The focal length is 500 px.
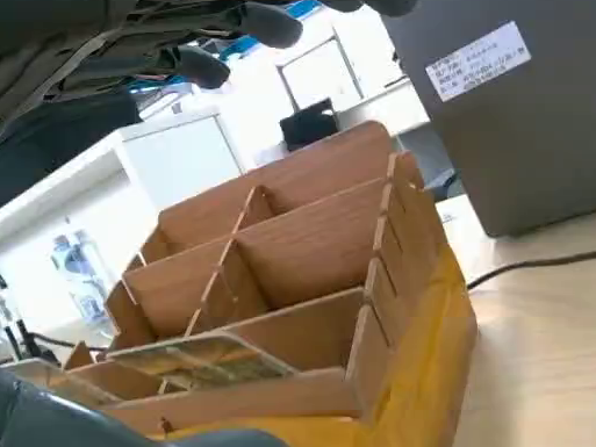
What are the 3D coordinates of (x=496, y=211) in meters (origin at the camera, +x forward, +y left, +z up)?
(0.409, -0.162, 0.010)

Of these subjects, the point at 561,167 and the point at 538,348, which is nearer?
the point at 538,348

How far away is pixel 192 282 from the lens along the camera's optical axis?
0.338 meters

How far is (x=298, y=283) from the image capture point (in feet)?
0.988

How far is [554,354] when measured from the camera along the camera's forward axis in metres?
0.257

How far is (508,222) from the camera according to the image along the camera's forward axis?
0.409m

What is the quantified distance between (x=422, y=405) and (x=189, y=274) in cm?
18.2

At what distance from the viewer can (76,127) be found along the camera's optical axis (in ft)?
2.312

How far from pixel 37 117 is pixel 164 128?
17.6cm

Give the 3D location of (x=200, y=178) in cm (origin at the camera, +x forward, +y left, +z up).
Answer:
(67.1, 13.1, 6.1)

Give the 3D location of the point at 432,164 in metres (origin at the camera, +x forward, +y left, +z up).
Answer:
(2.915, -0.783, 0.347)

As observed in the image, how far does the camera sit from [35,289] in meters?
1.073

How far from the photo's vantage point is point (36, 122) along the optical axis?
660mm

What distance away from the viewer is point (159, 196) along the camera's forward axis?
613mm

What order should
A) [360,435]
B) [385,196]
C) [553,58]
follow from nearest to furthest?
[360,435]
[385,196]
[553,58]

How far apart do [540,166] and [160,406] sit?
0.315m

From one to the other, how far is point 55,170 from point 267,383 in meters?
0.602

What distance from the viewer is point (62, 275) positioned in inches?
38.89

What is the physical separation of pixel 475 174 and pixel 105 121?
0.564 metres

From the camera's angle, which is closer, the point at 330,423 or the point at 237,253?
the point at 330,423

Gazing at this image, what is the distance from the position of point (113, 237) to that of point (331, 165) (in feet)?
2.252

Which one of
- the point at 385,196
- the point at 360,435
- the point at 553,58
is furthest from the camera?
the point at 553,58

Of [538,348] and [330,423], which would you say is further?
[538,348]
